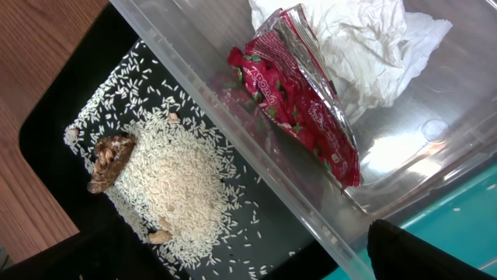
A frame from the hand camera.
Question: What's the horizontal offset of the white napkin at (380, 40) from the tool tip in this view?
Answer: 0.086 m to the right.

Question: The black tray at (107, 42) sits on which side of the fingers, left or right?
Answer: Left.

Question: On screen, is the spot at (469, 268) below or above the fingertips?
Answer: Below.

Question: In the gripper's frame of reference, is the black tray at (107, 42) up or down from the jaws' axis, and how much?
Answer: 0.052 m up.

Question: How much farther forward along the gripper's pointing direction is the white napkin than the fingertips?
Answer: 0.105 m.

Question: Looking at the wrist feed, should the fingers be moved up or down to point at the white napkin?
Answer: Up.

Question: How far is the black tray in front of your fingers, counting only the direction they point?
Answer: 0.173 m.

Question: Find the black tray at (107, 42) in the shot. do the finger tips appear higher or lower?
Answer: Lower.

